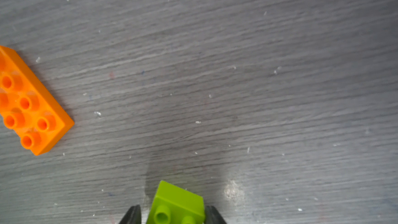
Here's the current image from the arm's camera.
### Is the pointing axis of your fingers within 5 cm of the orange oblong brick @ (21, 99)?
no

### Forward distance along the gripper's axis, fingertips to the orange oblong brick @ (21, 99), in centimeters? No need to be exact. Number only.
3

